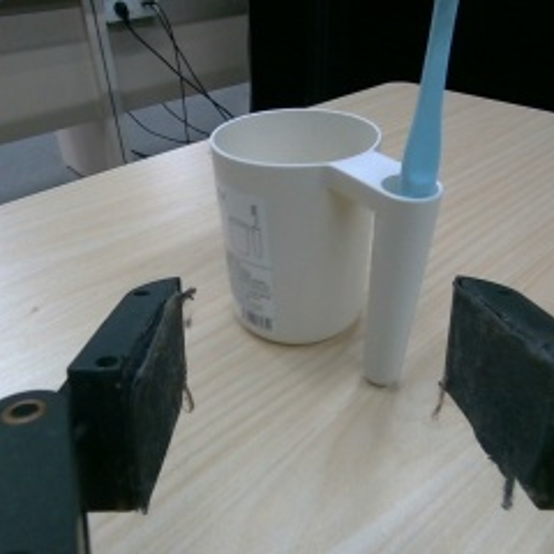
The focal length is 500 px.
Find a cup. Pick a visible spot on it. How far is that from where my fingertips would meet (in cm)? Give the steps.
Where the fingertips would meet: at (319, 310), depth ≈ 11.4 cm
Cup: at (315, 213), depth ≈ 20.6 cm
Forward = object depth − fingertip depth = 20.6 − 11.4 = 9.2 cm
Right of the fingertips ≈ 0.6 cm
Down from the fingertips ≈ -3.4 cm
Straight-line distance = √(forward² + right² + down²) = √(9.2² + 0.6² + (-3.4)²) = 9.8 cm
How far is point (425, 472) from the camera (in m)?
0.192
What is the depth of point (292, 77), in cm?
141.9
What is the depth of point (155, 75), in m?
1.616
